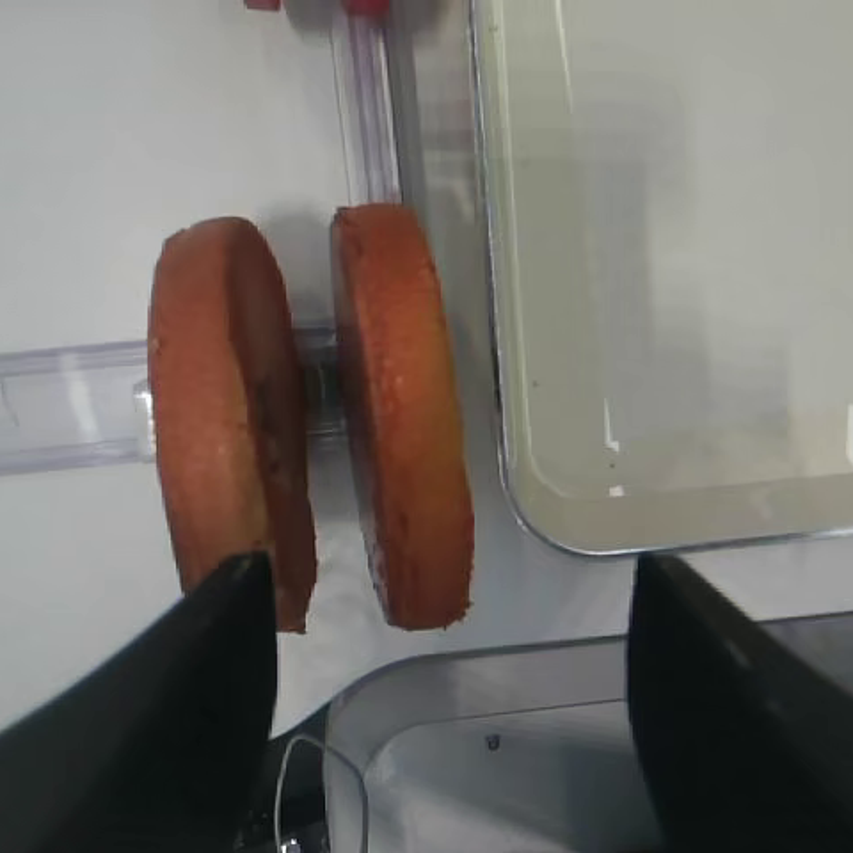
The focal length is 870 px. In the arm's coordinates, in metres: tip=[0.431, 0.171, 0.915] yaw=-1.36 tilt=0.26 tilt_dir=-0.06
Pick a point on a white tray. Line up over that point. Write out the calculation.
White tray: pixel (679, 518)
Where the gripper would land: (438, 518)
Gap right in the image ≈ 0.077 m
Gap up in the image ≈ -0.028 m
Image right, in the arm's axes = (cos(yaw), sin(yaw)) = (cos(-1.36), sin(-1.36)) = (0.209, -0.978)
Image up, in the arm's axes = (-sin(yaw), cos(yaw)) = (0.978, 0.209)
Move = gap right × image right + gap up × image up = 0.077 × (0.209, -0.978) + (-0.028) × (0.978, 0.209) = (-0.011, -0.081) m
Target = tip + move = (0.431, 0.171) + (-0.011, -0.081) = (0.420, 0.090) m
Distance to move = √((-0.011)² + (-0.081)²) = 0.082 m
Already lined up (within 0.02 m)? 0.082 ≥ 0.02, so no
